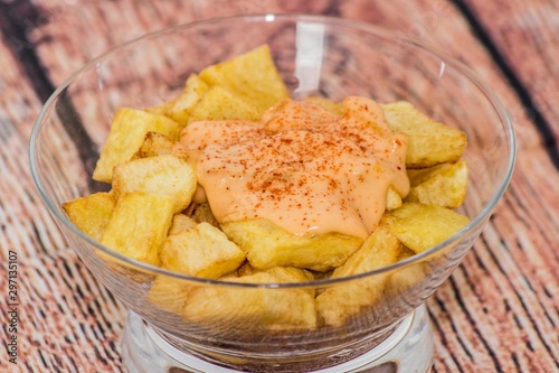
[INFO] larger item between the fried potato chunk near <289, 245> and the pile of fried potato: The pile of fried potato.
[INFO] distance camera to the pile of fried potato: 385 millimeters.
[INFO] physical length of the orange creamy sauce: 70 millimeters.
